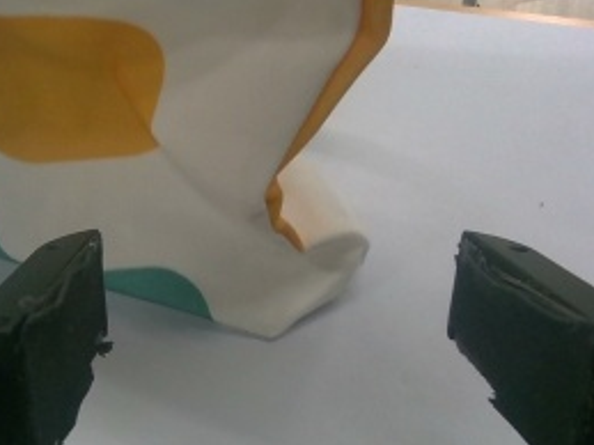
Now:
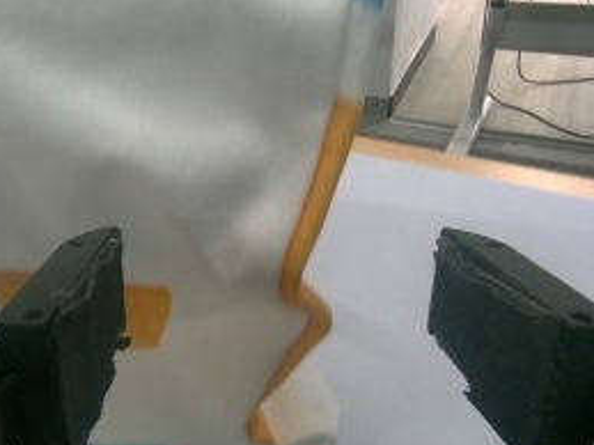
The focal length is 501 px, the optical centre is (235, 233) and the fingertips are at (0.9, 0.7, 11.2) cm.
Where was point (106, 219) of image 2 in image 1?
out of view
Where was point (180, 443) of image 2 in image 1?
[177, 262]
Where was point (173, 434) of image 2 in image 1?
[168, 251]
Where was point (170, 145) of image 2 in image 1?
out of view
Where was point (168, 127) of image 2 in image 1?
out of view
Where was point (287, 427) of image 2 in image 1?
[311, 223]
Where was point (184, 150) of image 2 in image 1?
out of view
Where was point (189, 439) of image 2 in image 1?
[188, 256]
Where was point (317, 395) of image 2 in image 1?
[339, 203]
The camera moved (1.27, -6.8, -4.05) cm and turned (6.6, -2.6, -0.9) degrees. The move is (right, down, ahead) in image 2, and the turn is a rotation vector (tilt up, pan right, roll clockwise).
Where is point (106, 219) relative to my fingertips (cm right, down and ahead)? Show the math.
In image 1: out of view, so can't triangulate
Estimated depth: about 14.2 cm
Right of the camera = (x - centre x) * depth / focal length = (106 - 235) * 14.2 / 501 = -3.7 cm
Down from the camera = (y - centre y) * depth / focal length = (219 - 233) * 14.2 / 501 = -0.4 cm
From the fingertips = (right, down, depth) - fingertips = (-3.7, -0.4, 14.2) - (0.9, 0.7, 11.2) = (-4.6, -1.1, 3.0) cm
Is that point where the fingertips would close? no
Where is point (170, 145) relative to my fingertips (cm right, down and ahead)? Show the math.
In image 1: out of view, so can't triangulate
Estimated depth: about 13.4 cm
Right of the camera = (x - centre x) * depth / focal length = (170 - 235) * 13.4 / 501 = -1.7 cm
Down from the camera = (y - centre y) * depth / focal length = (145 - 233) * 13.4 / 501 = -2.4 cm
From the fingertips = (right, down, depth) - fingertips = (-1.7, -2.4, 13.4) - (0.9, 0.7, 11.2) = (-2.6, -3.1, 2.2) cm
Is that point where the fingertips would close? no
